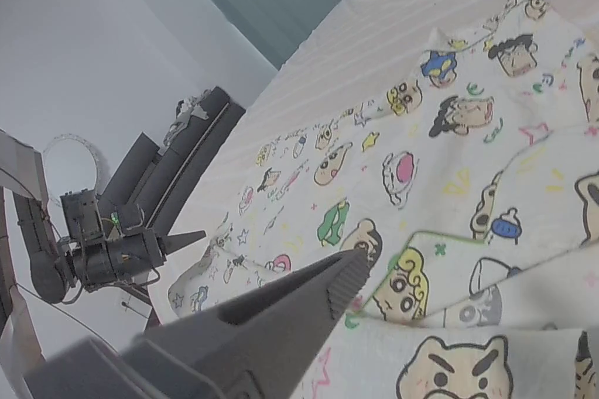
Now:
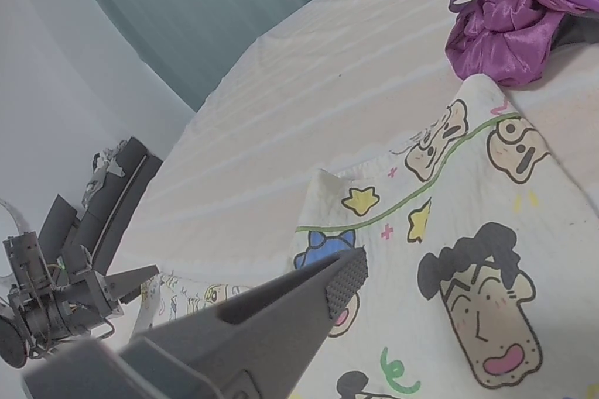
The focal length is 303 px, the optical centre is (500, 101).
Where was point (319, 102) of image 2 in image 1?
[421, 18]
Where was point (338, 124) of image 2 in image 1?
[438, 24]
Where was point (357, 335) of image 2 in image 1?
[454, 86]
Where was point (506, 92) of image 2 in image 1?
out of view
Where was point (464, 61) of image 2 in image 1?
out of view
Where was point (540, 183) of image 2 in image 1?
[547, 18]
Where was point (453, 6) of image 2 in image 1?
out of view
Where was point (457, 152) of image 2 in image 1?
[511, 13]
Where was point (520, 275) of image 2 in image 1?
[533, 46]
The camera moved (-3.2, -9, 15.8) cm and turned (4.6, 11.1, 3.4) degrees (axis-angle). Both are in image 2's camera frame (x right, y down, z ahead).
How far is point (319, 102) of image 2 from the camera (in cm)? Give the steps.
Same point in image 1: (421, 18)
Lens distortion: too large to triangulate
Estimated depth ≈ 30.3 cm
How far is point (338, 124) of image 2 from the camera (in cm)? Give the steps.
Same point in image 1: (438, 24)
Lens distortion: too large to triangulate
Estimated depth ≈ 25.0 cm
